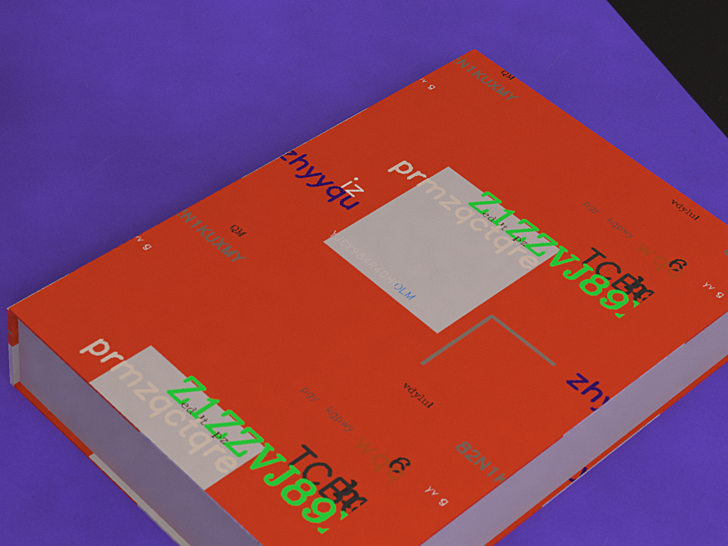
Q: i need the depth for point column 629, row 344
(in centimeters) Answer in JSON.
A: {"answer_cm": 53.8}
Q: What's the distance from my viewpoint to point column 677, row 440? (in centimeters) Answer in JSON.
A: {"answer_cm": 55.9}
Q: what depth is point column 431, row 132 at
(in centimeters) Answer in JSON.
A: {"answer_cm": 59.7}
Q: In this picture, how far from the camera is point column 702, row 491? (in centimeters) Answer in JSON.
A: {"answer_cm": 54.5}
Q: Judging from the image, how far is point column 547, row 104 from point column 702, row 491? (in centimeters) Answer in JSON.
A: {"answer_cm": 14.7}
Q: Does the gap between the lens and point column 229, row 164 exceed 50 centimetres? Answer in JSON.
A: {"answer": true}
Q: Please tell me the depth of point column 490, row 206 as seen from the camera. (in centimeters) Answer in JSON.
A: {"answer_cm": 57.4}
